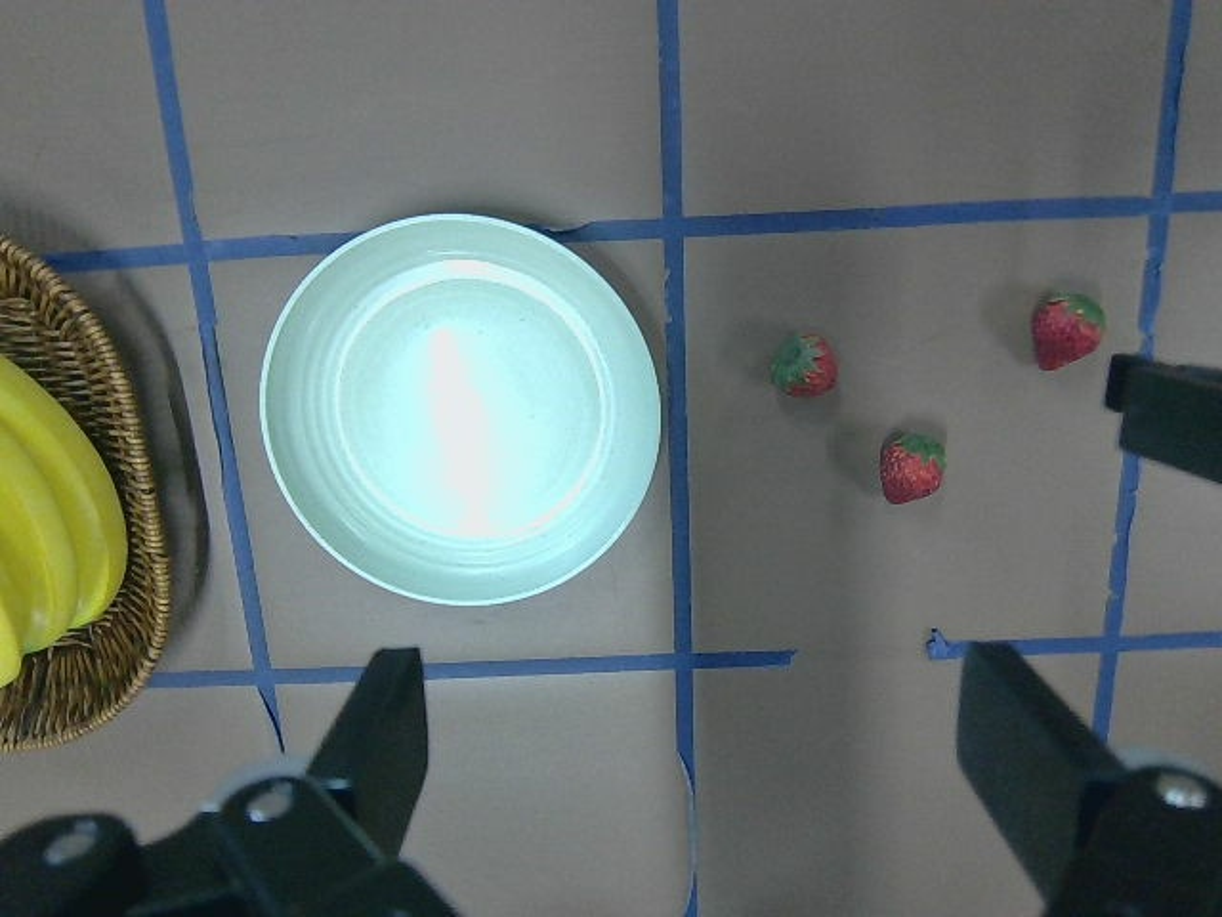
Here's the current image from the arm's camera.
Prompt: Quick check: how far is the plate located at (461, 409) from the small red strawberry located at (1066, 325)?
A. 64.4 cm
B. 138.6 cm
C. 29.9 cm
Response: C

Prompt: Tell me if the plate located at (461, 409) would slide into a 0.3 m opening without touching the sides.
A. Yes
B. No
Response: A

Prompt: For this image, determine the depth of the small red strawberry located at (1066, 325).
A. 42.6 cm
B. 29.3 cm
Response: A

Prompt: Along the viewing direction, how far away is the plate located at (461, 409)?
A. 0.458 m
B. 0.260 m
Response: A

